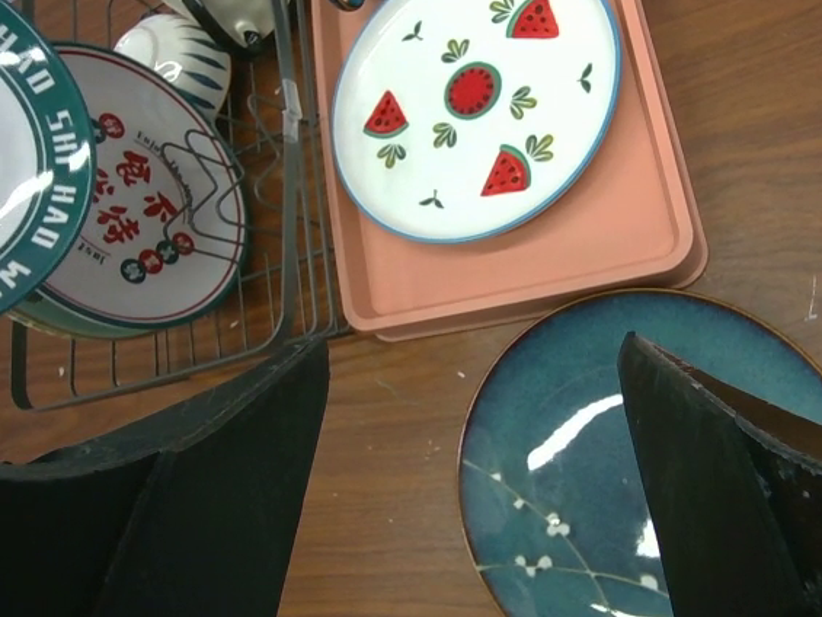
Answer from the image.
- To tow the dish rack near (256, 114) closer to the centre of the photo, which side of it should the rope be tied to, right or left?
- right
- Suppose the left side of the image were blacked out. Would the part of the teal-rimmed plate near (50, 154) be hidden?
- yes
- If only the right half of the picture were blacked out, would the teal-rimmed plate near (50, 154) be mostly blacked out too?
- no
